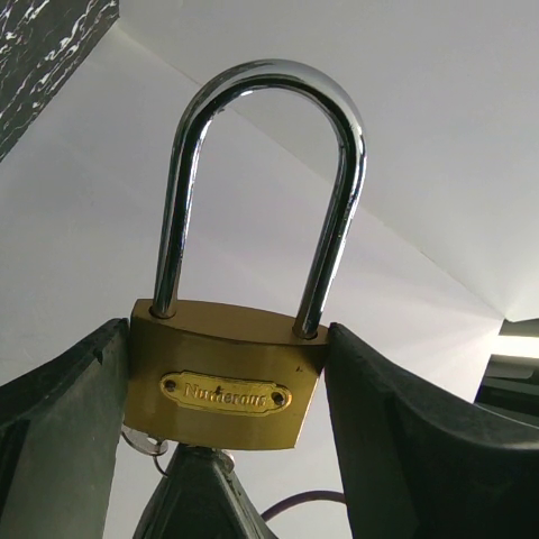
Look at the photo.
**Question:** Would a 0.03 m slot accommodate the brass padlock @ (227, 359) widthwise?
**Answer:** No

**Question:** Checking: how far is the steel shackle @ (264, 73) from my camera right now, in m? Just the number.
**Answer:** 0.112

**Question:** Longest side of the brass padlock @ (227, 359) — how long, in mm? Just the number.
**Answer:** 107

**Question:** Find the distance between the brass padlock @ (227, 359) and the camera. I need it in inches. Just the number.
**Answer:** 5.3

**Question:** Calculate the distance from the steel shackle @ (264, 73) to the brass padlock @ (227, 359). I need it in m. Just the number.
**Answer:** 0.074

